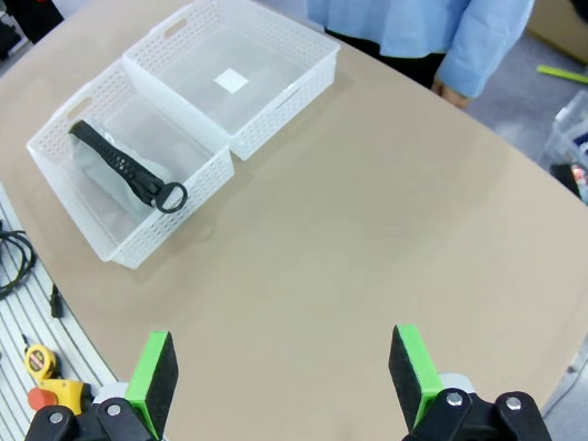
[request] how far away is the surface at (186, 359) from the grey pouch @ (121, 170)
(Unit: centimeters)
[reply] 24.4 centimeters
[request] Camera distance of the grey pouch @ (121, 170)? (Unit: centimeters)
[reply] Approximately 46.4 centimeters.
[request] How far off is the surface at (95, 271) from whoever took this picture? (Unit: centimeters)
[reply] It's about 51.8 centimeters away.
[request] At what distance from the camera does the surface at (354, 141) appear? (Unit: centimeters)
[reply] About 55.1 centimeters.
